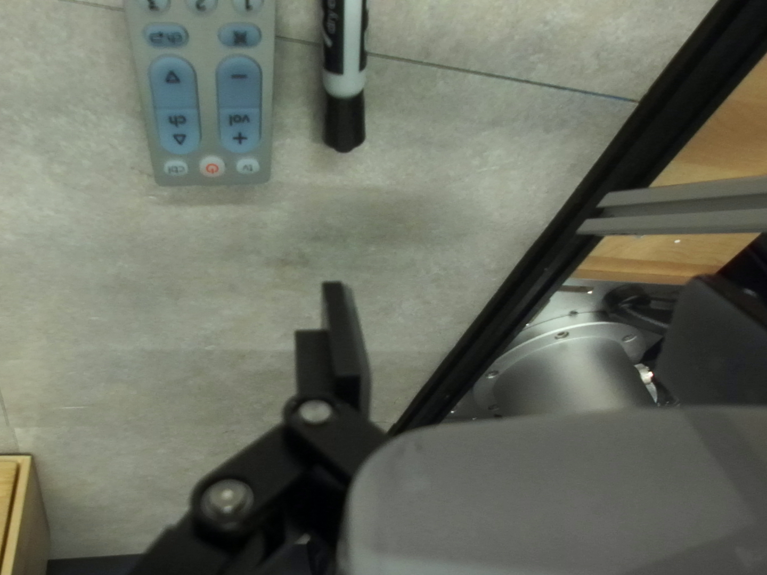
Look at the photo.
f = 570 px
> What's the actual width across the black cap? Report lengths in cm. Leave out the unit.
1.6
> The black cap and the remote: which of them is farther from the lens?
black cap
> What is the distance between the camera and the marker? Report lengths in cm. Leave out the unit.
20.3
